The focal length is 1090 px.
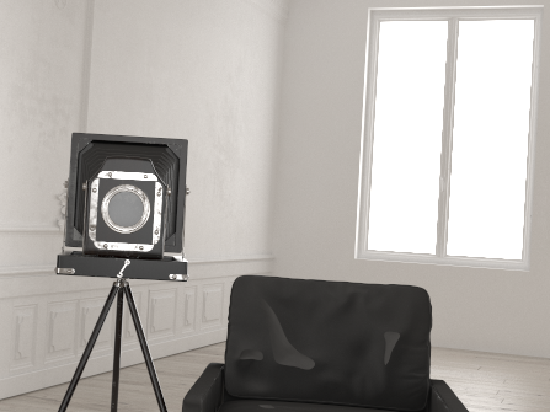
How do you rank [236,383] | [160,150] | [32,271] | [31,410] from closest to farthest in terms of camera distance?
[236,383]
[160,150]
[31,410]
[32,271]

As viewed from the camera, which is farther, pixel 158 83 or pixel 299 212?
pixel 299 212

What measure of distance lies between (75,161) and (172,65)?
4315 millimetres

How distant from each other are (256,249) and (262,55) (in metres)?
1.97

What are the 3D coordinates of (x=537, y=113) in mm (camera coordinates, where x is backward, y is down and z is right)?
(-11085, -921, 2596)

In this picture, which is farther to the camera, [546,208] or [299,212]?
[299,212]

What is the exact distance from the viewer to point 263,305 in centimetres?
441

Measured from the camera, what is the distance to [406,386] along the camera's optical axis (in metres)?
4.30

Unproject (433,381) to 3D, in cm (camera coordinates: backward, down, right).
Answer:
(-442, 70, 63)

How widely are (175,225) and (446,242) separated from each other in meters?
6.97

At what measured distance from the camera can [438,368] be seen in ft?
31.0

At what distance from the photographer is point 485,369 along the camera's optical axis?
960 cm

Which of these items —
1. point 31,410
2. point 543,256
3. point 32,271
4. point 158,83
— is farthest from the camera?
point 543,256

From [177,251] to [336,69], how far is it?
714 centimetres

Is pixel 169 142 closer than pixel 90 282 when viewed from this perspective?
Yes

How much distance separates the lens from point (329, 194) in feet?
37.8

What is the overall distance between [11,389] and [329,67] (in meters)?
6.02

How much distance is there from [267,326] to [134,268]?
0.59m

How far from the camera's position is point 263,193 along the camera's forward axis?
11.3 m

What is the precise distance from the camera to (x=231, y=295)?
4461mm

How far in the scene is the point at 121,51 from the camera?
789 centimetres

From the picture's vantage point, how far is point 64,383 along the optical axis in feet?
24.0

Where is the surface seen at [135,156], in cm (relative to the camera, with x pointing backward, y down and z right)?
(-454, -21, -58)
